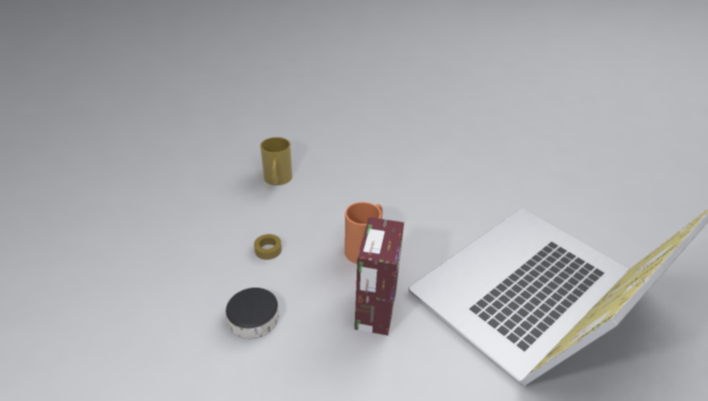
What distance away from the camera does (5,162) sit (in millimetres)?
1160

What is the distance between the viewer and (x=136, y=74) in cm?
155.9

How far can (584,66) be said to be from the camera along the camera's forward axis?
170.0cm

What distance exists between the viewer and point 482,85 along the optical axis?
5.111 ft

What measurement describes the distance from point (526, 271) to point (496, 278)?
0.205 ft

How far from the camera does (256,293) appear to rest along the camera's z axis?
0.817m

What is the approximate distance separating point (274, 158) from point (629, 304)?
0.731 m

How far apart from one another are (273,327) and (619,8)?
2258 millimetres

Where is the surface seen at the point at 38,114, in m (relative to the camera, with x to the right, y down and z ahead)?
(-0.873, -0.239, 1.346)

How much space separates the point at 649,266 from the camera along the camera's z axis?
69.9 centimetres

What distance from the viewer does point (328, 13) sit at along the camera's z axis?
2.082m

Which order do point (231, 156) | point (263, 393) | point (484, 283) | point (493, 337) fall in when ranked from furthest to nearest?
1. point (231, 156)
2. point (484, 283)
3. point (493, 337)
4. point (263, 393)

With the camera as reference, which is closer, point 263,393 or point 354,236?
point 263,393

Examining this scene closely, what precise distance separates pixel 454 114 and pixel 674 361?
0.837 m

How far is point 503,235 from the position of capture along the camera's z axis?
98.2 cm

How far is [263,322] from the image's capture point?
0.774 meters

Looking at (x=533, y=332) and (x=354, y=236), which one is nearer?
(x=533, y=332)

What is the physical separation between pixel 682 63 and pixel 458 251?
137.7 centimetres

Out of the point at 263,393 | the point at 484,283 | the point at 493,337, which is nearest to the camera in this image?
the point at 263,393

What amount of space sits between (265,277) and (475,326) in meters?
0.381

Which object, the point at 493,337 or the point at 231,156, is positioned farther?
the point at 231,156

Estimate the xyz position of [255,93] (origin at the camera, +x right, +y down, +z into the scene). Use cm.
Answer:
(-29.8, -32.3, 147.3)

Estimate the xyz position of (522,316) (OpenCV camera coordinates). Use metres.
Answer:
(0.285, 0.196, 0.821)
